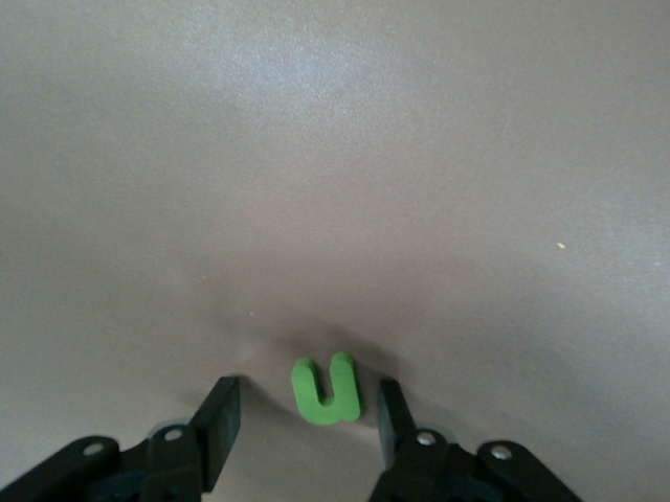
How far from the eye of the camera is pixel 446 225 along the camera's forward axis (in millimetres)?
142

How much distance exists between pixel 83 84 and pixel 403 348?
6.04 inches

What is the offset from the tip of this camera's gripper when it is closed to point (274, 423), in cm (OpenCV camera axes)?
(-1.4, 0.7, -0.5)

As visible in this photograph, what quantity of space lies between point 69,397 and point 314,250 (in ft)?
0.396

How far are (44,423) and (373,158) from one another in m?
0.174

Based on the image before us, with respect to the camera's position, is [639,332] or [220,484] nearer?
[639,332]

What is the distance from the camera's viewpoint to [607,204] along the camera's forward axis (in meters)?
0.136

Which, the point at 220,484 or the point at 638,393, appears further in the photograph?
the point at 220,484

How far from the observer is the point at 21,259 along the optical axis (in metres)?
0.160

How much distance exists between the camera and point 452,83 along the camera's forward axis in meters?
0.136

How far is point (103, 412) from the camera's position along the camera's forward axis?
0.165 metres

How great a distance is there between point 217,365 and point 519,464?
10.9 centimetres

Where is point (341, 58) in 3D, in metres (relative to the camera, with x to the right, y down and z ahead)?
(0.001, -0.067, 0.138)

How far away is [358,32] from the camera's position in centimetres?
13.7

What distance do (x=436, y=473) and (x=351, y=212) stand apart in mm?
85

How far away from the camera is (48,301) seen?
0.528 ft

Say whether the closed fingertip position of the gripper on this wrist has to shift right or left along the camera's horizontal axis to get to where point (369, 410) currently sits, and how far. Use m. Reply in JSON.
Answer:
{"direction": "right", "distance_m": 0.023}

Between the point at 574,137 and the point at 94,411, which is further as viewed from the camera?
the point at 94,411

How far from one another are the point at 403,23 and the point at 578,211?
0.087m

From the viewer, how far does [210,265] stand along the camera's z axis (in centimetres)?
15.2

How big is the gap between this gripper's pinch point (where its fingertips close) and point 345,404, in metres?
0.022

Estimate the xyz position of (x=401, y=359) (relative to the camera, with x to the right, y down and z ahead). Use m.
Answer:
(0.024, 0.040, 0.150)

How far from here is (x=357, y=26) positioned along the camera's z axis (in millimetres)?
136

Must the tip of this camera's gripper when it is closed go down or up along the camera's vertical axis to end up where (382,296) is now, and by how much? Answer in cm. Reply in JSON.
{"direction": "up", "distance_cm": 4.4}

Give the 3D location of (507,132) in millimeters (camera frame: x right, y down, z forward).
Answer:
(57, -41, 136)
